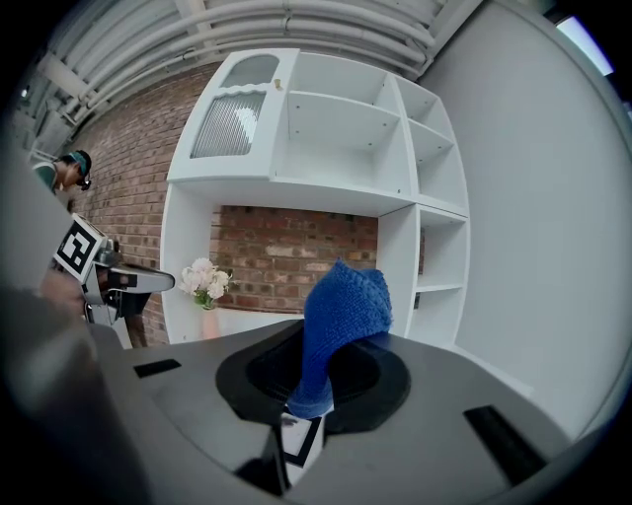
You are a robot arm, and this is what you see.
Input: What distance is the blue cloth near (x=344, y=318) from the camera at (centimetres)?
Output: 7.3 cm.
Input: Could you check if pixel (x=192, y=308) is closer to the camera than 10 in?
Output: No.
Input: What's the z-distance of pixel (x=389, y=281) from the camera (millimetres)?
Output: 502 mm.
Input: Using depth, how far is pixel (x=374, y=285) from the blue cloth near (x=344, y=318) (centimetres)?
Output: 2.6 cm.
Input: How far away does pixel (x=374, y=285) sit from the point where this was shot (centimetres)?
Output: 8.1 cm.
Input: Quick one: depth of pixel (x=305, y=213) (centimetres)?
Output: 65.8 cm.
